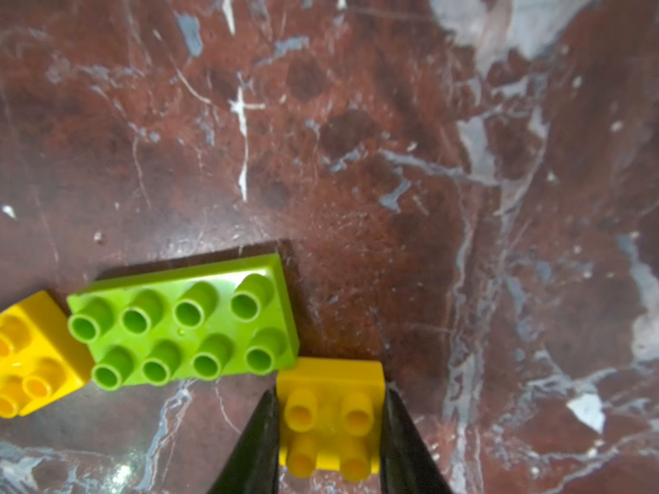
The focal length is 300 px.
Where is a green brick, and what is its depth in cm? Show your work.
Pixel: (198, 321)
Opposite edges: (84, 342), (290, 310)
Size in pixels = √((290 − 84)² + (342 − 310)²) = 208 px
True size ≈ 6.0 cm
Depth = focal length × true size / size in pixels = 300 × 6.0 / 208 = 8.7 cm
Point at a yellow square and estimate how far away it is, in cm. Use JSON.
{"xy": [329, 392], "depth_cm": 8.6}
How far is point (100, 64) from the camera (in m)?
0.08
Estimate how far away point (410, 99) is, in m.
0.07
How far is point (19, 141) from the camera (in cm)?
8.4
